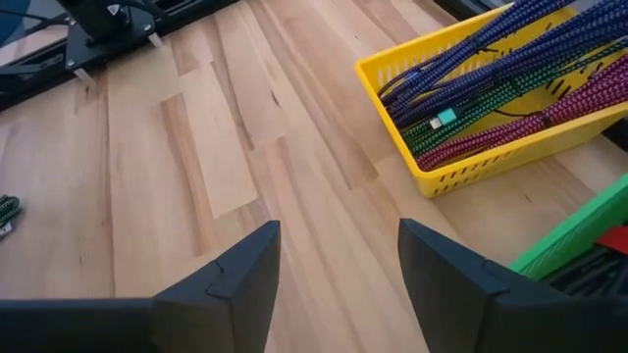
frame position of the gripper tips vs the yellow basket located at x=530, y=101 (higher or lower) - lower
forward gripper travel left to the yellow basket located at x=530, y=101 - 16 centimetres
